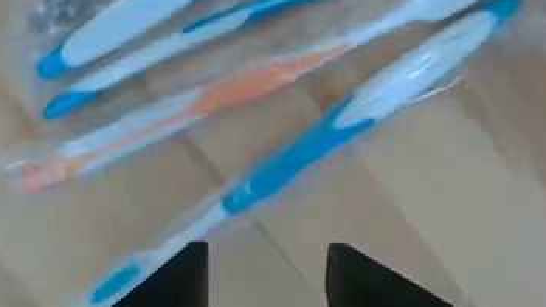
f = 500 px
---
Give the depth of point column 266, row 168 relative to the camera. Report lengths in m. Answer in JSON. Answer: {"answer_m": 0.185}
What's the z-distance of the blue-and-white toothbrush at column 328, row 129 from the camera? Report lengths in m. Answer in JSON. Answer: {"answer_m": 0.179}
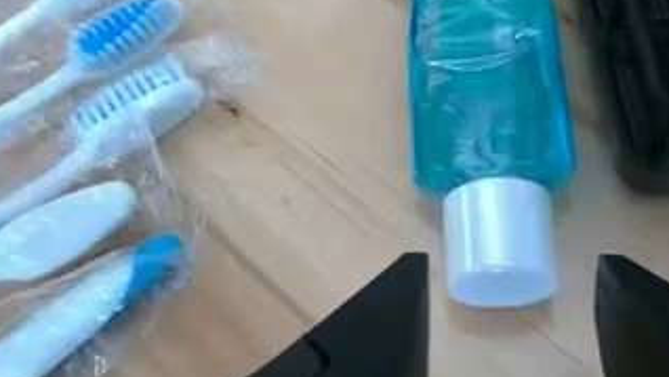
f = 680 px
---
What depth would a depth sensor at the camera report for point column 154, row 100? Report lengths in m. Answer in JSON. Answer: {"answer_m": 0.178}
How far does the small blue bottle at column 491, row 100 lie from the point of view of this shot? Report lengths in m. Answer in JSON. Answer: {"answer_m": 0.148}
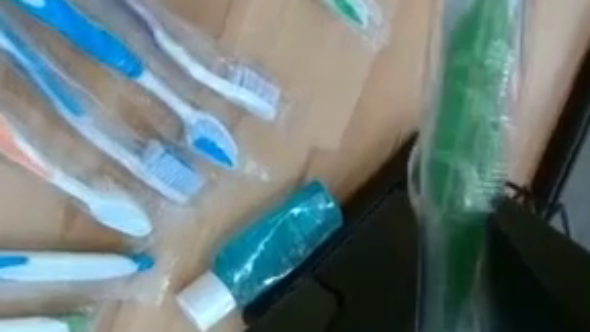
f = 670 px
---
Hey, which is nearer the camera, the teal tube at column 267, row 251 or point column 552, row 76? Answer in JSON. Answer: {"answer": "teal tube at column 267, row 251"}
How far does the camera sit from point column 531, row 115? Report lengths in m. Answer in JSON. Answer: {"answer_m": 0.478}
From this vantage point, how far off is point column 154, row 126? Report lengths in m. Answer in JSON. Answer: {"answer_m": 0.290}
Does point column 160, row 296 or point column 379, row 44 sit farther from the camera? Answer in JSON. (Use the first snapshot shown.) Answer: {"answer": "point column 379, row 44"}
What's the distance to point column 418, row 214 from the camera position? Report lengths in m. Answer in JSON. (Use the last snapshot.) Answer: {"answer_m": 0.096}
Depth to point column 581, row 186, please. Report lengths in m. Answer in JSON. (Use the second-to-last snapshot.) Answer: {"answer_m": 0.152}
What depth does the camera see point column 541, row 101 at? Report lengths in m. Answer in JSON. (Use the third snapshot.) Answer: {"answer_m": 0.478}
